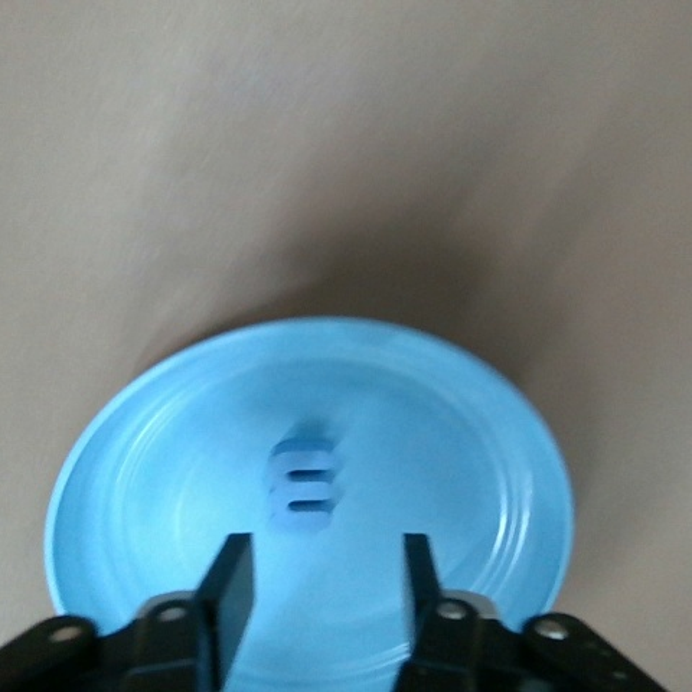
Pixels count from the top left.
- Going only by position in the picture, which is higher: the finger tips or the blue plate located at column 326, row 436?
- the blue plate located at column 326, row 436
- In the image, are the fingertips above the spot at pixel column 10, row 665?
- yep
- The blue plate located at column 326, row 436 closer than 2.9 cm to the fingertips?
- nope
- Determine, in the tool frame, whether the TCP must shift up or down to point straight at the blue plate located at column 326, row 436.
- up
